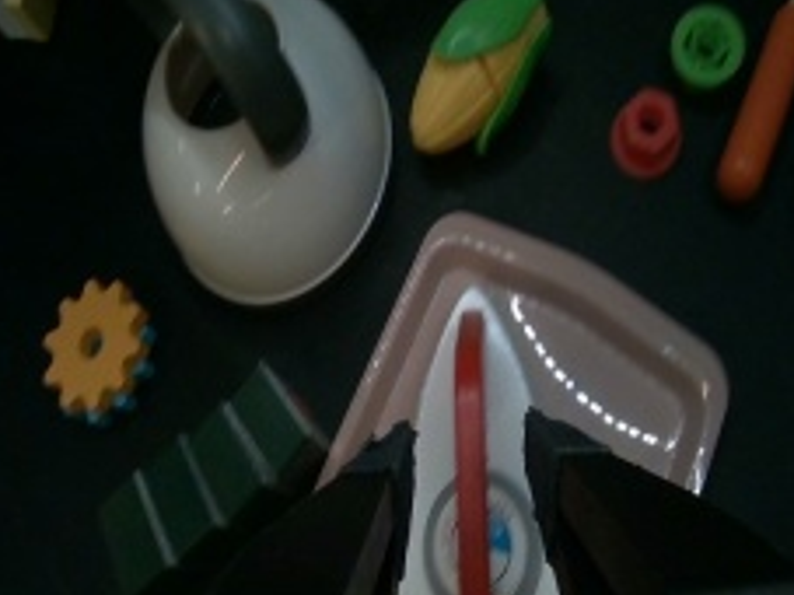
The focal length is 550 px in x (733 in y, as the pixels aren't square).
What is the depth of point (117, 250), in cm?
30.5
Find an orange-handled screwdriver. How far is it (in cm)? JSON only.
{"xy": [774, 71], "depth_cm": 25.7}
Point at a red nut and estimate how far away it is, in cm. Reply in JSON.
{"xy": [645, 131], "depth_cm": 27.2}
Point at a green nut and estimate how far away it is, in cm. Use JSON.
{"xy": [704, 43], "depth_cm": 26.9}
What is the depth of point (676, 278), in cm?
25.6
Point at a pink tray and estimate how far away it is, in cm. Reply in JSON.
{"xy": [641, 351], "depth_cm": 24.5}
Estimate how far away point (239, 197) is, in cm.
24.6
